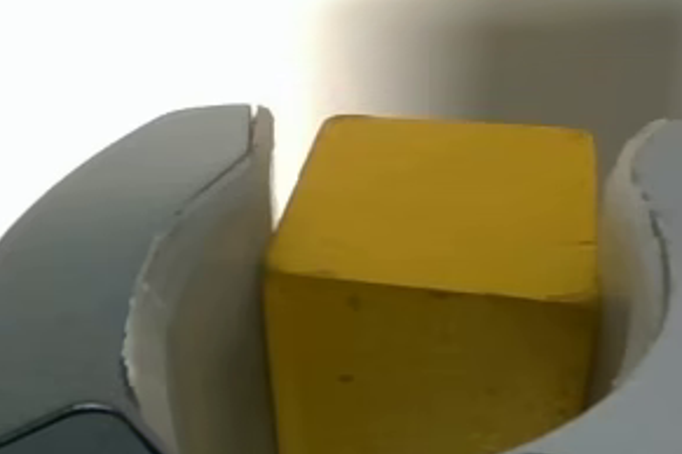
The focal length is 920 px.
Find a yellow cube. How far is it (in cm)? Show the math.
Pixel: (380, 349)
Opposite edges: (266, 297), (596, 297)
Span in pixels = 596 - 266 = 330 px
Actual span: about 3.7 cm
Depth = focal length * actual span / span in pixels = 920 * 3.7 / 330 = 10.3 cm
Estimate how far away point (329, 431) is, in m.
0.120
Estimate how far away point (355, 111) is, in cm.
23.2
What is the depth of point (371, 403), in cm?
11.5
